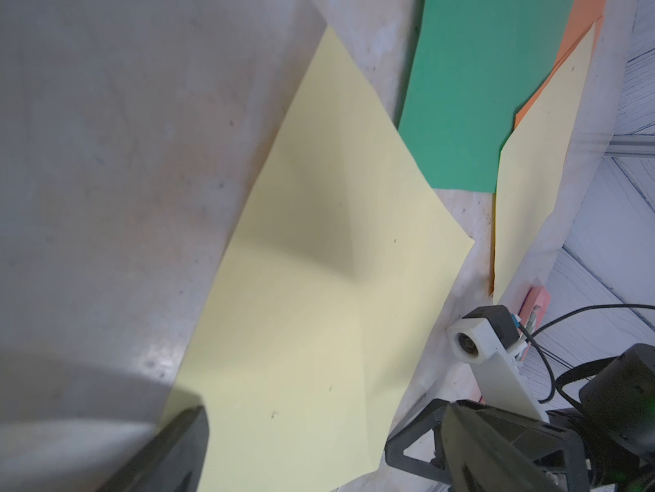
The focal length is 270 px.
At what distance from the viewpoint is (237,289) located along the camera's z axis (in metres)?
0.081

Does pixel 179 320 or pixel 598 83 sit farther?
pixel 598 83

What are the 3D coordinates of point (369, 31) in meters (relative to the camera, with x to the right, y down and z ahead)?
(0.013, -0.062, 0.088)

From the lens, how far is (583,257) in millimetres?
620

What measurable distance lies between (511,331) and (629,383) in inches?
3.03

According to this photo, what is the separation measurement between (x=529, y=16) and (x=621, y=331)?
0.684 metres

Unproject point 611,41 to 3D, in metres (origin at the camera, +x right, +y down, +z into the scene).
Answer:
(0.292, -0.198, 0.306)

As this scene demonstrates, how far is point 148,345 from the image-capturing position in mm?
67

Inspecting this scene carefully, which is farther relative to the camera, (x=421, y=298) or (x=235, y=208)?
(x=421, y=298)

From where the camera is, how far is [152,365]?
70 millimetres

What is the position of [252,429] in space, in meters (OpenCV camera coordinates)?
(-0.030, 0.068, 0.104)

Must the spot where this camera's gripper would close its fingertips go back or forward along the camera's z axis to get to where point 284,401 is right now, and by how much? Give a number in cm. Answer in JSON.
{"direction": "forward", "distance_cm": 1.9}

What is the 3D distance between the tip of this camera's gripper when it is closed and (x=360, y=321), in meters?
0.050

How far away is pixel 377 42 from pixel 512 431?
24.2cm

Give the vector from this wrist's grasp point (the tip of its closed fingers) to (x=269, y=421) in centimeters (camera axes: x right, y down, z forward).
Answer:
(-1.9, 1.4, 1.7)

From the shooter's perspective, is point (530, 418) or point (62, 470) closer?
point (62, 470)

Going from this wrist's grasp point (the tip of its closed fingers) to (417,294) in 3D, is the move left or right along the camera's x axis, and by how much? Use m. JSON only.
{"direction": "right", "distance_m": 0.059}

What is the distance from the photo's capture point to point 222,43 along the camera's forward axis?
0.199 feet

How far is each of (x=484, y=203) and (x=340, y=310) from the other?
5.62 inches

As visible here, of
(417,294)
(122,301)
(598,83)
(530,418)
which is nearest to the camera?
(122,301)

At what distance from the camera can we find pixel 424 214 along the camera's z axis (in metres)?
0.146

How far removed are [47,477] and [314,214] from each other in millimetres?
93

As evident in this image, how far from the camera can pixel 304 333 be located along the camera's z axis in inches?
4.28

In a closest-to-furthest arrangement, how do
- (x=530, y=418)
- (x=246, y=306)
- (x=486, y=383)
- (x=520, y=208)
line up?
1. (x=246, y=306)
2. (x=530, y=418)
3. (x=486, y=383)
4. (x=520, y=208)

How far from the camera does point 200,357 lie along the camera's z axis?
79 mm

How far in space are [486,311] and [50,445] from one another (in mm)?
260

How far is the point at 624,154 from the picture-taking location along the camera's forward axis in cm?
60.8
